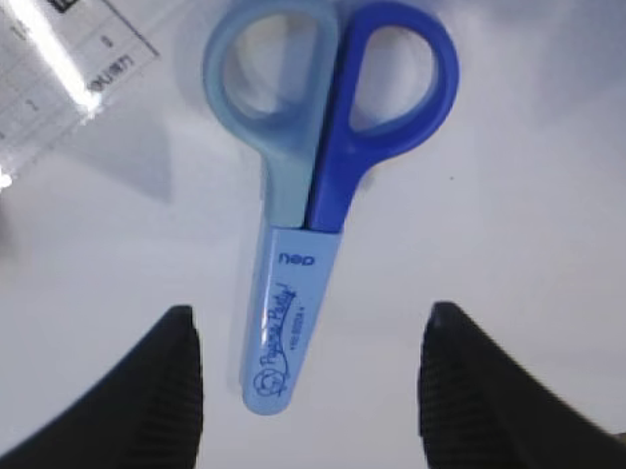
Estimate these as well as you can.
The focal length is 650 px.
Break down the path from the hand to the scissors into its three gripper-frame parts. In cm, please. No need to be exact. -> 0 right, 2 up, 4 forward
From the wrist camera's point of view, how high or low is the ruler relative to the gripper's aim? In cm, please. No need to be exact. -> 5 up
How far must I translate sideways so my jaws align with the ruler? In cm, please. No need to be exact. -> 5 left
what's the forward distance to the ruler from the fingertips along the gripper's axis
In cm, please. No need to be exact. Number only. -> 2
